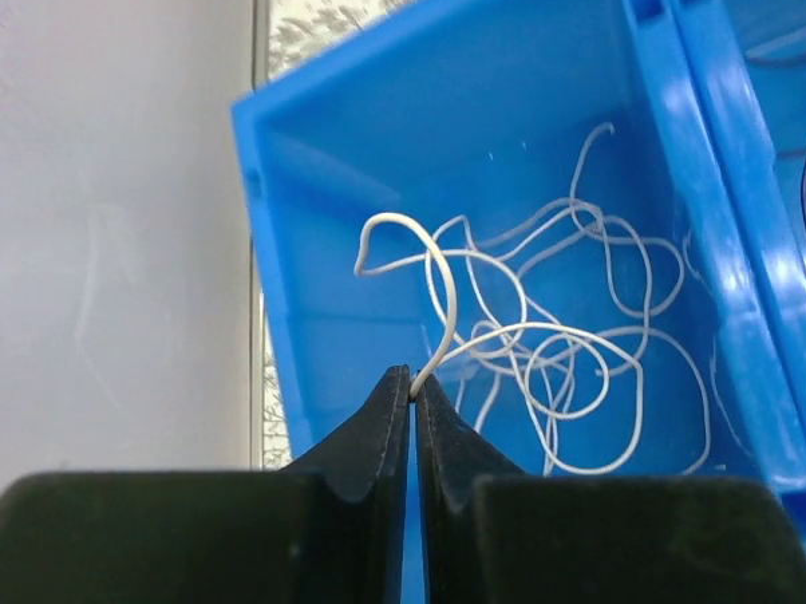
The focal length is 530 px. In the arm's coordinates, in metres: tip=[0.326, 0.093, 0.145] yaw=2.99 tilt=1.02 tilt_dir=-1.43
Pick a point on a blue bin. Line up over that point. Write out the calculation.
Blue bin: pixel (459, 107)
Going straight down, the gripper lands at: (517, 373)
Error right in the image ≈ -0.008 m
Error up in the image ≈ 0.111 m
Image right, in the arm's axes = (cos(yaw), sin(yaw)) = (cos(2.99), sin(2.99)) = (-0.989, 0.151)
Image up, in the arm's axes = (-sin(yaw), cos(yaw)) = (-0.151, -0.989)
Move = error right * image right + error up * image up = -0.008 * (-0.989, 0.151) + 0.111 * (-0.151, -0.989) = (-0.009, -0.111) m
Goal = tip + move = (0.326, 0.093) + (-0.009, -0.111) = (0.317, -0.018) m
Distance to move = sqrt((-0.009)^2 + (-0.111)^2) = 0.111 m
Lined up to begin with (within 0.02 m)? 0.111 >= 0.02, so no
